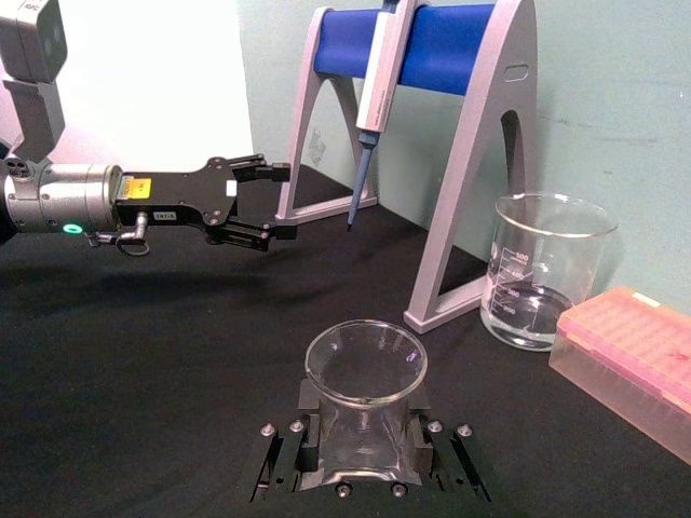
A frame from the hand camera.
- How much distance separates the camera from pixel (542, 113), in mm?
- ~401 mm.
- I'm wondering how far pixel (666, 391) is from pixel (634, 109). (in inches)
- ~8.4 in.
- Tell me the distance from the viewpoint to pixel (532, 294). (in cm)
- ~35.0 cm.
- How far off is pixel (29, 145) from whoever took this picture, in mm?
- ~296 mm.
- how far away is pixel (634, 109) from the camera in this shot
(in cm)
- ~33.4 cm.
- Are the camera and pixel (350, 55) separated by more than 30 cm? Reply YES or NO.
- YES.
